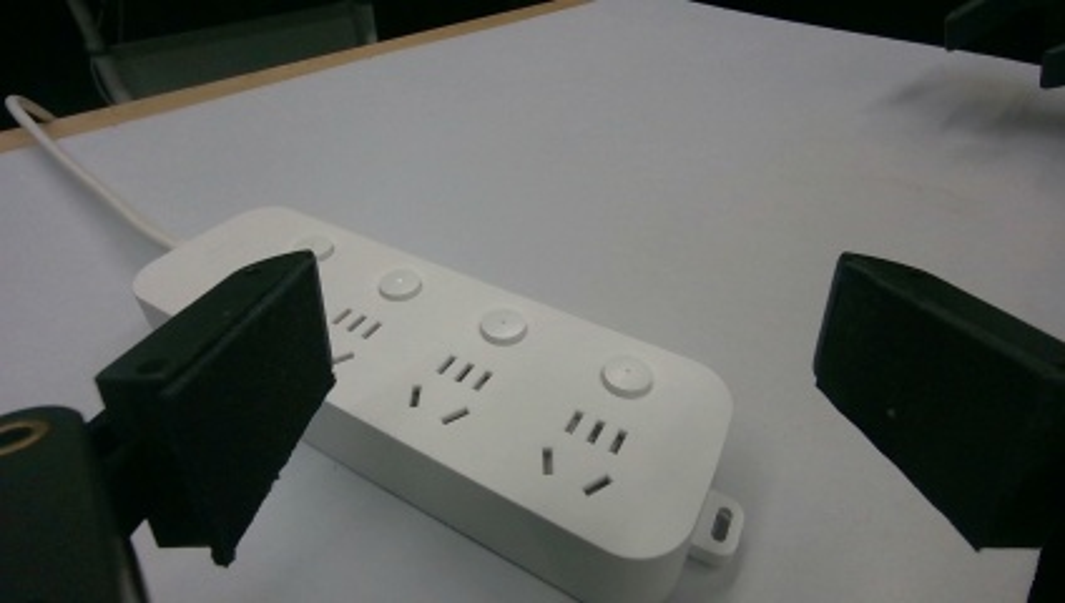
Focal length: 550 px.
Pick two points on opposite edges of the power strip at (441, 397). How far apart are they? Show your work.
Real span ≈ 7.3 cm
Edges: (404, 495), (485, 284)
Span in the image = √((485 - 404)² + (495 - 284)²) = 226 px
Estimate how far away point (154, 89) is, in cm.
147.3
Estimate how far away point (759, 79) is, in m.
0.47
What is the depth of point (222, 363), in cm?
6.7
